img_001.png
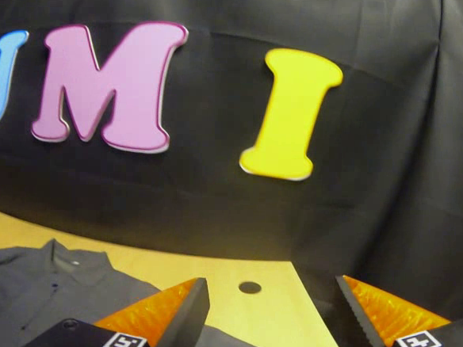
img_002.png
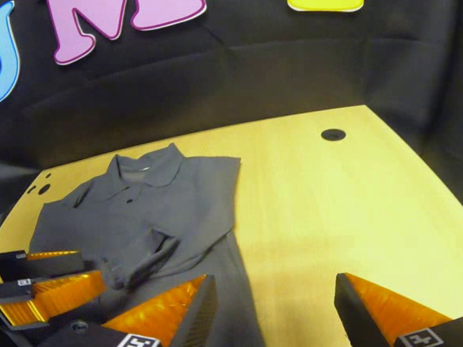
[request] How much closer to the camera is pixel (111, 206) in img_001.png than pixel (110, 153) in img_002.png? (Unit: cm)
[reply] 11.6
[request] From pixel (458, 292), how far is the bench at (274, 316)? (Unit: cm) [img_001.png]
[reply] 43.0
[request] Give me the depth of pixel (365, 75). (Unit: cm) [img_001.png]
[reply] 47.4
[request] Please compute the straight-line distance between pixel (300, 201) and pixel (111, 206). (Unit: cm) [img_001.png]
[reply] 46.4
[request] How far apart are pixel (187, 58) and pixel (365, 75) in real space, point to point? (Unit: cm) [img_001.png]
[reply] 38.9
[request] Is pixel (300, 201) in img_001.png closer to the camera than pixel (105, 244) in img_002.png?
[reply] Nope
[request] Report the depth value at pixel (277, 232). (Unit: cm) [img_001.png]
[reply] 62.1
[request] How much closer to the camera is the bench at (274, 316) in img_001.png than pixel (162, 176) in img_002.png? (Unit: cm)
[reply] 11.5
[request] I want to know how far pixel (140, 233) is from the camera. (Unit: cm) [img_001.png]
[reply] 61.5
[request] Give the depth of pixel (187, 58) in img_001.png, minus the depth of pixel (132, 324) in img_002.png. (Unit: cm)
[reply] 36.3
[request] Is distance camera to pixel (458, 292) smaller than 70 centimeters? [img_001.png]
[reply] Yep
